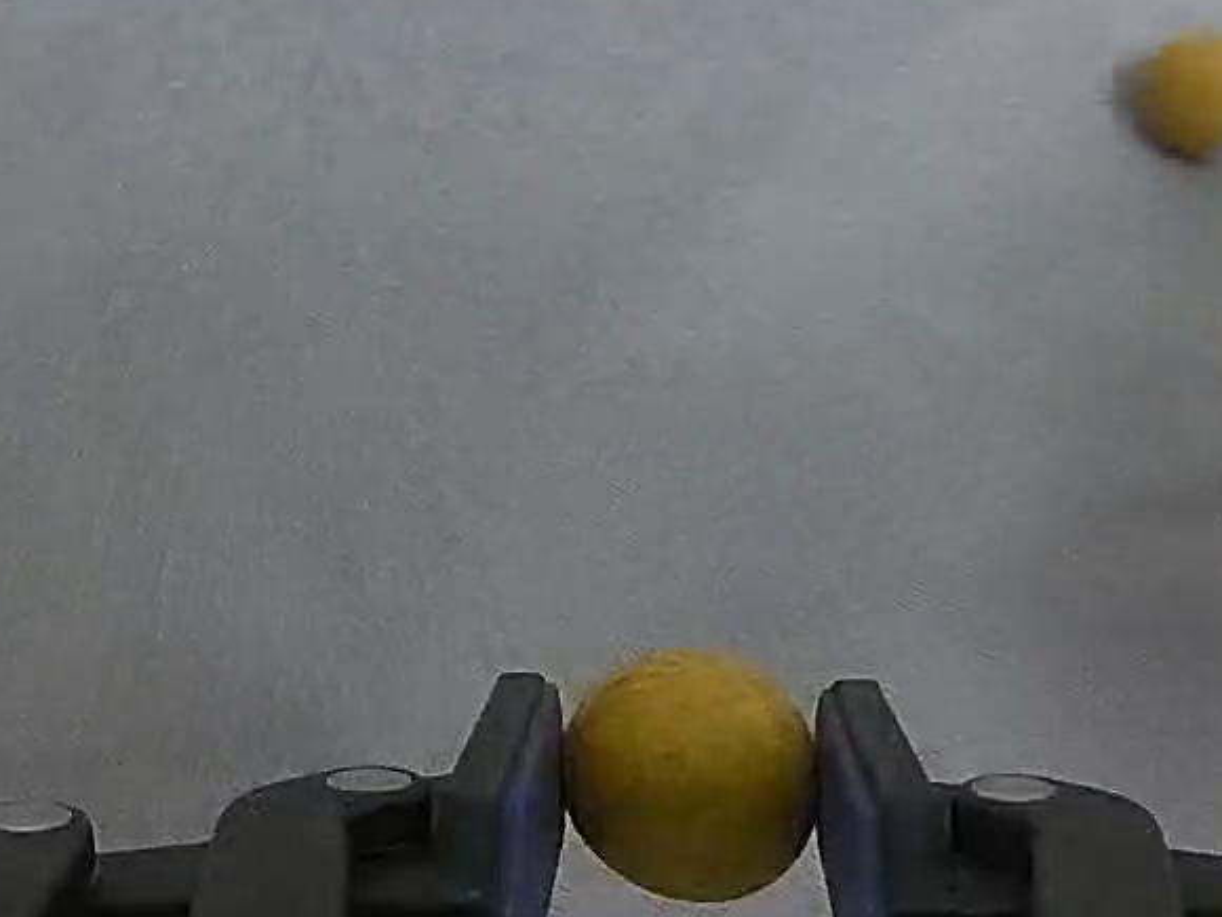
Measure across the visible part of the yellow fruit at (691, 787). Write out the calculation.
Real size ≈ 2.2 cm
Edge pixels: (691, 650), (691, 903)
Size in pixels = 903 - 650 = 253 px
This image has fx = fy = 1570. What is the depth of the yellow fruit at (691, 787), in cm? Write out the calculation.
Depth = focal length × real size / size in pixels = 1570 × 2.2 / 253 = 13.7 cm
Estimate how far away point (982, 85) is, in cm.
35.3
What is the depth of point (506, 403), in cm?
30.2
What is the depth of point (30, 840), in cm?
8.9
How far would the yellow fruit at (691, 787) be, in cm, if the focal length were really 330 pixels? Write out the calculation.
Depth = focal length × real size / size in pixels = 330 × 2.2 / 253 = 2.9 cm
